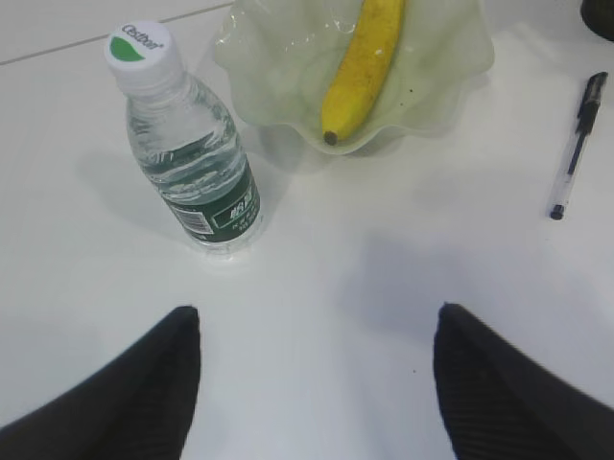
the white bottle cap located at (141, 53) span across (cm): 2.9
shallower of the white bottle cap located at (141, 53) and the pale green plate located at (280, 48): white bottle cap
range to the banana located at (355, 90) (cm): 36.7
